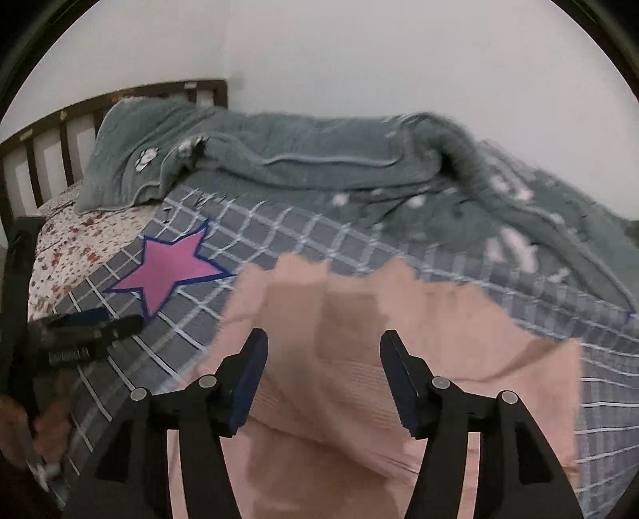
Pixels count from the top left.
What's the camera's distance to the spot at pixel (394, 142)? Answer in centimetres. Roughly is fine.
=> 32 cm.
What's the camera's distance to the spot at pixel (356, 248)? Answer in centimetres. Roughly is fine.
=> 32 cm.
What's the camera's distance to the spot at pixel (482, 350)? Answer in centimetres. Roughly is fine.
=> 21 cm.
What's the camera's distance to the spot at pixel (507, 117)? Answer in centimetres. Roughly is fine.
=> 42 cm.
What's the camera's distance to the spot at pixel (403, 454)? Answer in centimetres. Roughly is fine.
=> 12 cm.
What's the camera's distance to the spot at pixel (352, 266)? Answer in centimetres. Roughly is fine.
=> 31 cm.
